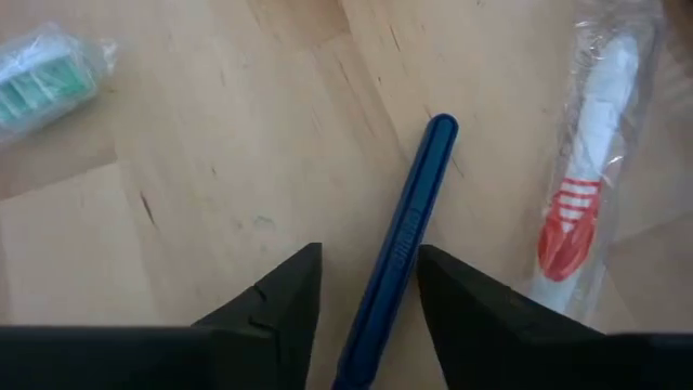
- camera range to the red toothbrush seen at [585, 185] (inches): 4
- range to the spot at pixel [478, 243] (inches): 4
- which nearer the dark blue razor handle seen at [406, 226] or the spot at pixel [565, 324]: spot at pixel [565, 324]
